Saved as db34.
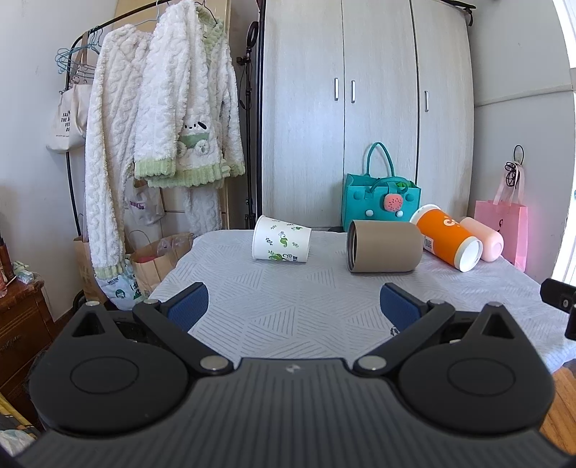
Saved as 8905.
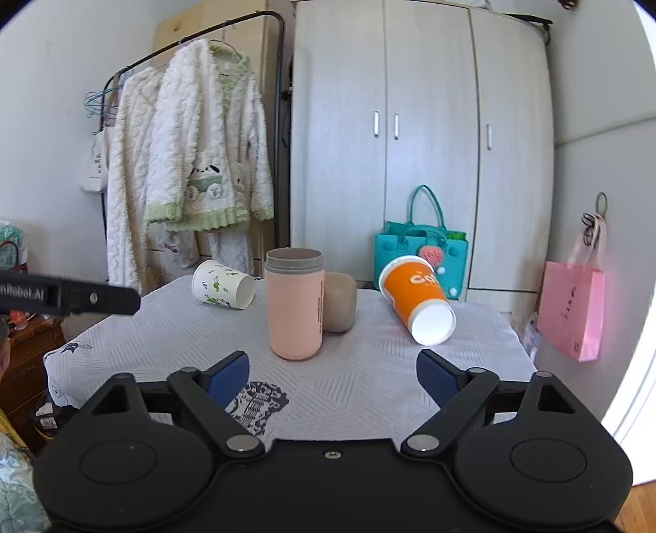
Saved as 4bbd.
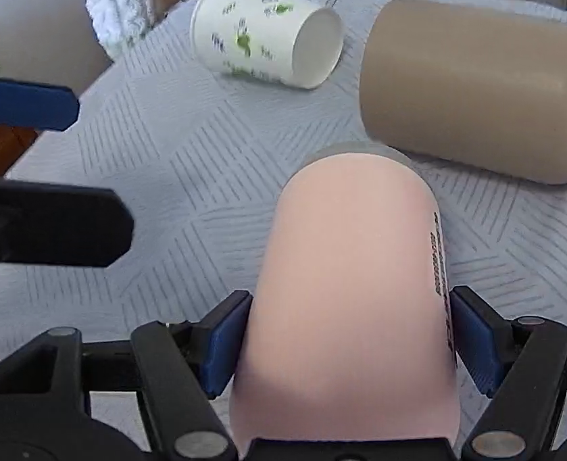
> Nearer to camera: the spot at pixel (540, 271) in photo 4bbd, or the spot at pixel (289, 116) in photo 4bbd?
the spot at pixel (540, 271) in photo 4bbd
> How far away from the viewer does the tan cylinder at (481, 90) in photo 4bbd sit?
7.4 inches
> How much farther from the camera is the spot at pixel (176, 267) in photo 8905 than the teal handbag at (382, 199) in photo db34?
18.2 inches
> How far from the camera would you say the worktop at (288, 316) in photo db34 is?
10.9 inches
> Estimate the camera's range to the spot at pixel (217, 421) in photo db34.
1.6 inches
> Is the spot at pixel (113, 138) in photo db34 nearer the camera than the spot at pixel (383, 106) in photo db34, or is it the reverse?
the spot at pixel (113, 138) in photo db34
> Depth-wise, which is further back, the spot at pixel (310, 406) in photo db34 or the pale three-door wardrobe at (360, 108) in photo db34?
the pale three-door wardrobe at (360, 108) in photo db34
